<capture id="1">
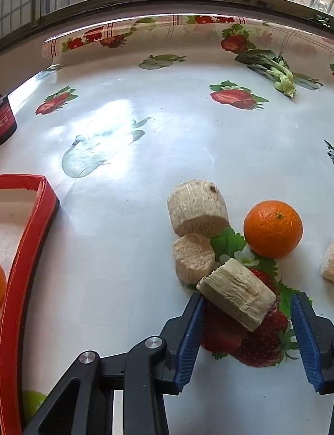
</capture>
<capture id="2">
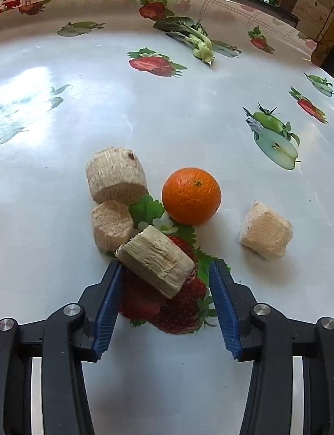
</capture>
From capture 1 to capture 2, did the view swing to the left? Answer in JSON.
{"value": "no"}
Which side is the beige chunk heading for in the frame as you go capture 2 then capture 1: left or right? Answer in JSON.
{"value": "right"}
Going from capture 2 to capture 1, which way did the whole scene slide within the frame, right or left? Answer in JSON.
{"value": "right"}
